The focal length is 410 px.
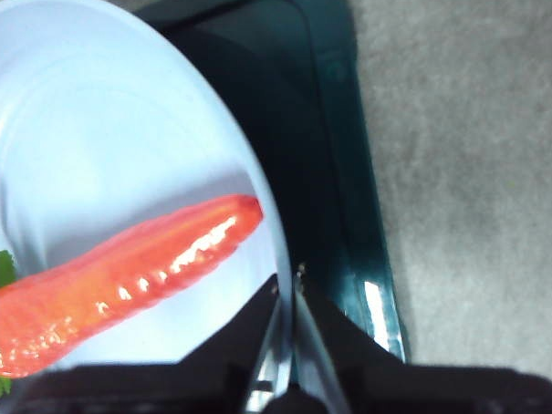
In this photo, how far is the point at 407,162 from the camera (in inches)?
5.36

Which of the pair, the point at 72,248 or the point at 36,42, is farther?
the point at 72,248

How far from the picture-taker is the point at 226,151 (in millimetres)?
144

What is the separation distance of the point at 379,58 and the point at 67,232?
0.156 meters

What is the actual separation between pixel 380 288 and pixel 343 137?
54 millimetres

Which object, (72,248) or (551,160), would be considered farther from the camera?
(72,248)

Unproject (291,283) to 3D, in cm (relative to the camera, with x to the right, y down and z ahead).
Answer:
(0.4, 2.2, 11.8)

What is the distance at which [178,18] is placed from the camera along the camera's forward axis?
0.501 ft

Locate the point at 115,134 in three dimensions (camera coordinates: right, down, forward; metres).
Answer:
(-0.066, -0.030, 0.171)

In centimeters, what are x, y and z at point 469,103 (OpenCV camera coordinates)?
(5.9, -3.2, 12.5)

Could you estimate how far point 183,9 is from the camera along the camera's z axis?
0.495 feet

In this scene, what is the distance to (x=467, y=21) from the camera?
4.73 inches

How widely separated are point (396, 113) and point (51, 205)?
160mm

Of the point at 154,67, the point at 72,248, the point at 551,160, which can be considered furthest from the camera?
the point at 72,248

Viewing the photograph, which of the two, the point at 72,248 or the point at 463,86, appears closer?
the point at 463,86

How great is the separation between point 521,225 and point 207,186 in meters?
0.106

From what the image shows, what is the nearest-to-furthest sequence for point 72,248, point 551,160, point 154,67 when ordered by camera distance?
point 551,160 → point 154,67 → point 72,248

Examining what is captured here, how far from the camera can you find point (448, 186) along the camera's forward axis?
5.22 inches

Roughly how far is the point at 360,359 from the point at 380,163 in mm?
76

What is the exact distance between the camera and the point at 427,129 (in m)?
0.131

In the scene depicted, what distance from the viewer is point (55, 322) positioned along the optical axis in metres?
0.163

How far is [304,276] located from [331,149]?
45 mm

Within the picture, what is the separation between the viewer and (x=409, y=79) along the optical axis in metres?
0.130
